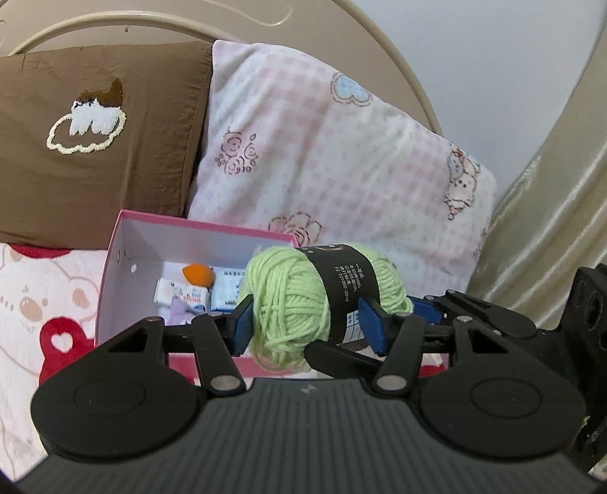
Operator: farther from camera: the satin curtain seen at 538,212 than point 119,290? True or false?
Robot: True
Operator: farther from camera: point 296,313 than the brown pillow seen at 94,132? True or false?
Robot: False
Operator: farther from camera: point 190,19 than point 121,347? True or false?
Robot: True
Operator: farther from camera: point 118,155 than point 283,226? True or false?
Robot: False
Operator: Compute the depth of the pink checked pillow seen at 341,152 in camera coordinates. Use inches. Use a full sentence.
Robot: By my estimate, the pink checked pillow seen at 341,152 is 17.5 inches from the camera.
